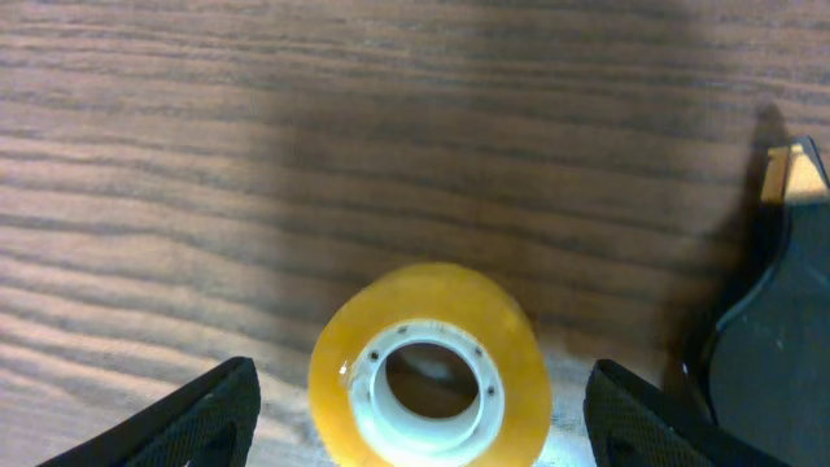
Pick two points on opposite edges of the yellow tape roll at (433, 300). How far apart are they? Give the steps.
True size ~ 5.3 cm
Edge pixels: (312, 363), (544, 365)
Size in the image = sqrt((544 - 312)**2 + (365 - 363)**2) = 232 px
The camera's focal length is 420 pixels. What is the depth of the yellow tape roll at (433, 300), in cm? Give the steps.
Distance = focal length * true size / size in the image = 420 * 5.3 / 232 = 9.6 cm
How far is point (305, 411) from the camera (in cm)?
11.9
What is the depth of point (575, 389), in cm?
10.7
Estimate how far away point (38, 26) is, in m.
0.123
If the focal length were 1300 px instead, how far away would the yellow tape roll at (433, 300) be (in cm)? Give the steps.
Distance = focal length * true size / size in the image = 1300 * 5.3 / 232 = 29.7 cm
